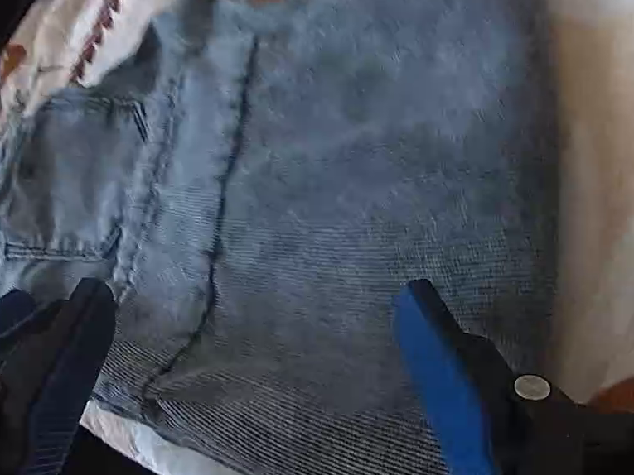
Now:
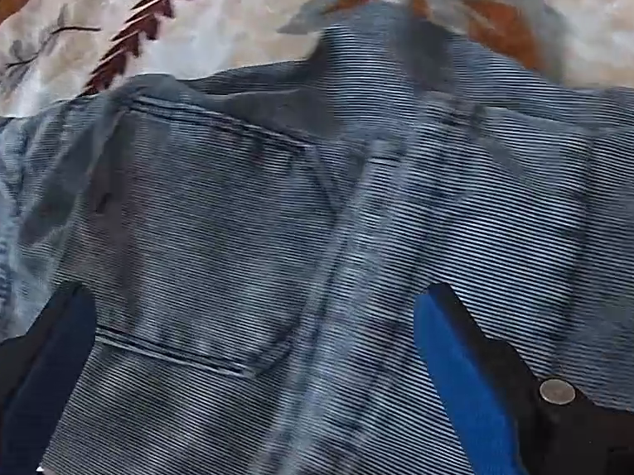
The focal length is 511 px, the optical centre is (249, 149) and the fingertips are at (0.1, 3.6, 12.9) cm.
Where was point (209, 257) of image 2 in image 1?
[85, 189]
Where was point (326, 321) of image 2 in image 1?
[132, 208]
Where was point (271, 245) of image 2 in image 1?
[115, 172]
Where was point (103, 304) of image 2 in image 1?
[31, 234]
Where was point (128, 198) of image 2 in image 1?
[45, 165]
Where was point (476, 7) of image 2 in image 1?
out of view
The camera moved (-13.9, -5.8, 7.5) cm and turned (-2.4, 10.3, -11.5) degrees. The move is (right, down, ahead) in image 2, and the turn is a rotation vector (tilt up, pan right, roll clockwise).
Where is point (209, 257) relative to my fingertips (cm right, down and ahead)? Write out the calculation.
Same point in image 1: (85, 189)
Lens distortion: small
Corrected for the turn = (85, 189) rotated by (2.4, -10.3, 11.5) degrees = (-26, 124)
Disparity in x = -26 − 209 = -235 px
Pixels from centre = -26 − 249 = -275 px
Depth = (focal length × move right − pixels from centre × move ahead) ÷ disparity = (511 × (-13.9) − (-275) × 7.5) ÷ (-235) = (-7102.9 − (-2062.5)) ÷ (-235) = -5040.4 ÷ (-235) = 21.4 cm
Right of the camera = (x − centre x) × depth ÷ focal length = (209 − 249) × 21.4 ÷ 511 = -1.7 cm
Down from the camera = (y − centre y) × depth ÷ focal length = (257 − 149) × 21.4 ÷ 511 = 4.5 cm
Offset = (right, down, depth) − fingertips = (-1.7, 4.5, 21.4) − (0.1, 3.6, 12.9) = (-1.8, 0.9, 8.5) cm
Would the fingertips close on that exact spot? no
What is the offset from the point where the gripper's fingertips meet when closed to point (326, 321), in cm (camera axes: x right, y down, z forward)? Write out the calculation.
Same point in image 1: (132, 208)
Lens distortion: small
Corrected for the turn = (132, 208) rotated by (2.4, -10.3, 11.5) degrees = (23, 154)
Disparity in x = 23 − 326 = -303 px
Pixels from centre = 23 − 249 = -226 px
Depth = (focal length × move right − pixels from centre × move ahead) ÷ disparity = (511 × (-13.9) − (-226) × 7.5) ÷ (-303) = (-7102.9 − (-1695)) ÷ (-303) = -5407.9 ÷ (-303) = 17.8 cm
Right of the camera ≈ 2.8 cm
Down from the camera ≈ 6.3 cm
Offset = (right, down, depth) − fingertips = (2.8, 6.3, 17.8) − (0.1, 3.6, 12.9) = (2.7, 2.7, 4.9) cm
Would the fingertips close on that exact spot? no
